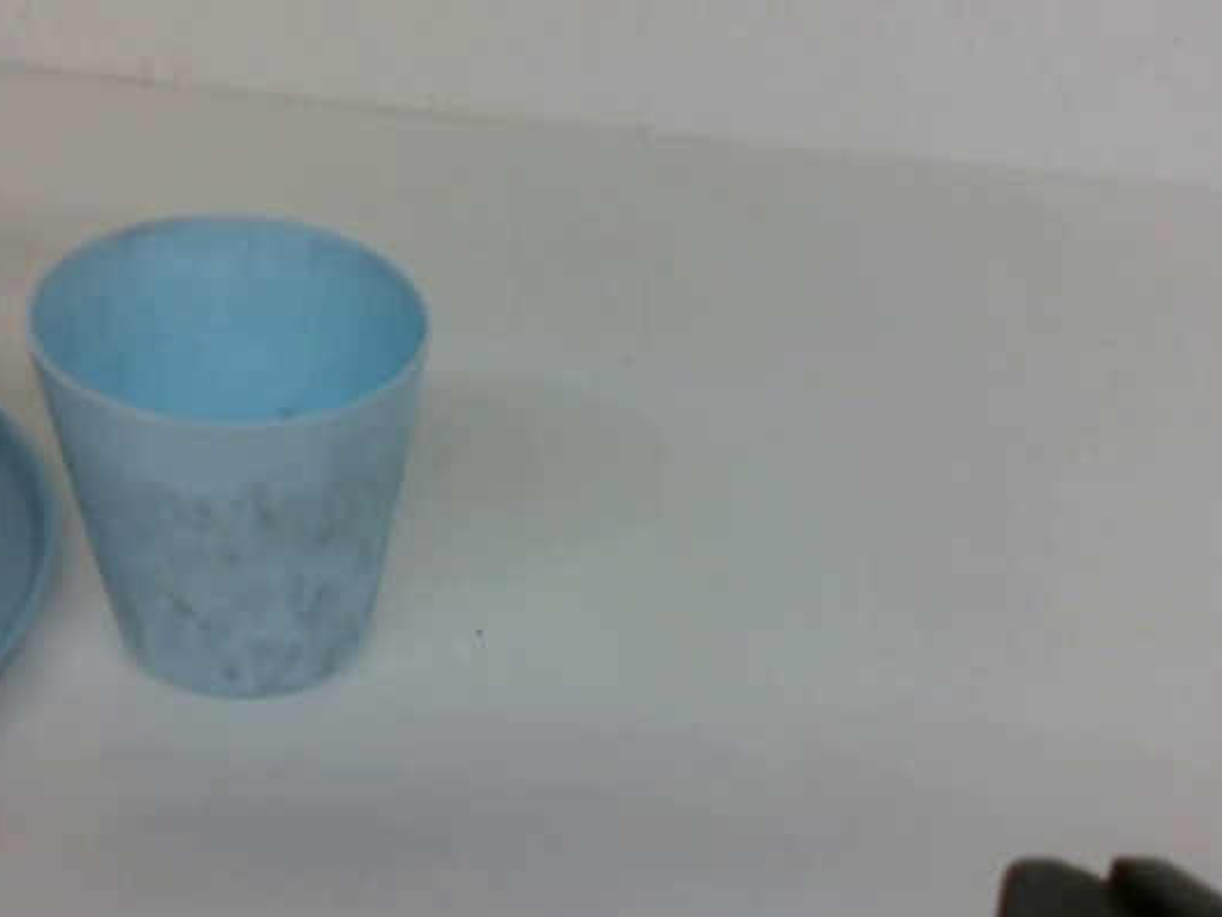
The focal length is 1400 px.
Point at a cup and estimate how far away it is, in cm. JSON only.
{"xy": [232, 452], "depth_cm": 26.0}
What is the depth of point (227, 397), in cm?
33.0
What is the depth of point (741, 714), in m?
0.339
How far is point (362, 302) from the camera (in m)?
0.309
